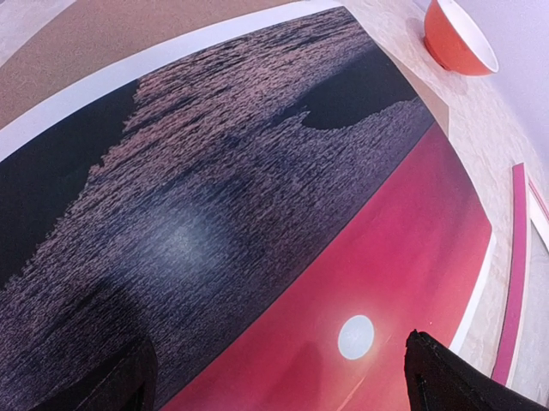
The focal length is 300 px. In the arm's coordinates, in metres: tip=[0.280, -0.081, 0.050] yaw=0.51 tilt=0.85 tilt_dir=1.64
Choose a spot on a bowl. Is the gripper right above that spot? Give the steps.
Bowl: pixel (455, 40)
Going straight down, the gripper lands at: (241, 340)
Error right in the picture ≈ 0.209 m
Error up in the picture ≈ 0.255 m
Picture right, in the arm's axes = (cos(yaw), sin(yaw)) = (cos(0.51), sin(0.51)) = (0.873, 0.488)
Picture up, in the arm's axes = (-sin(yaw), cos(yaw)) = (-0.488, 0.873)
Move = error right × picture right + error up × picture up = 0.209 × (0.873, 0.488) + 0.255 × (-0.488, 0.873) = (0.058, 0.325) m
New position = tip + move = (0.280, -0.081) + (0.058, 0.325) = (0.338, 0.244) m
Length of the move = √(0.058² + 0.325²) = 0.330 m
Lined up (within 0.02 m)? 0.330 ≥ 0.02, so no
